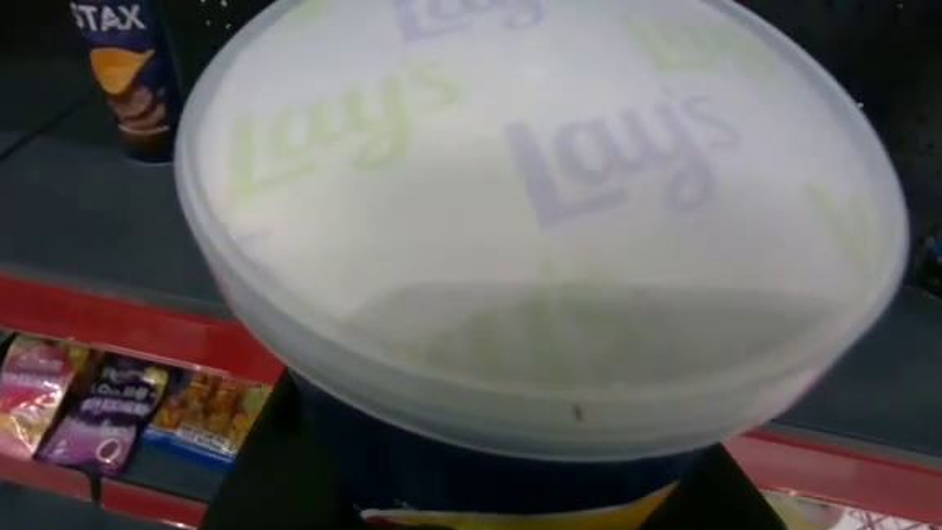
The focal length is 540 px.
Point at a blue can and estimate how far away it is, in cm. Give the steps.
Location: (130, 80)
Edge pixels: (101, 88), (172, 63)
Span in pixels = sqrt((172 - 101)^2 + (88 - 63)^2) = 75 px
True span ≈ 5.8 cm
Distance from the camera = focal length * true span / span in pixels = 540 * 5.8 / 75 = 41.8 cm
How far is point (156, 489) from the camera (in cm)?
68.5
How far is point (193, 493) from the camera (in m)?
0.683
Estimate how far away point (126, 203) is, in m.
0.431
